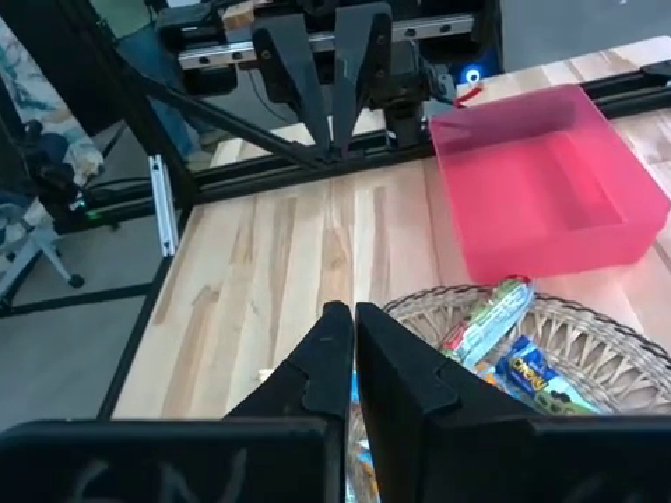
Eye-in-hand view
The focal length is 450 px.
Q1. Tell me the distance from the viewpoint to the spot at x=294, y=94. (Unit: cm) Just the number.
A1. 23.7

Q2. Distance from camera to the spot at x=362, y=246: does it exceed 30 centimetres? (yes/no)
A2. yes

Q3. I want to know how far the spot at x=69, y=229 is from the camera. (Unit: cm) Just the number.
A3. 80.2

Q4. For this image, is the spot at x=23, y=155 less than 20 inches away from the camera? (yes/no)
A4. no

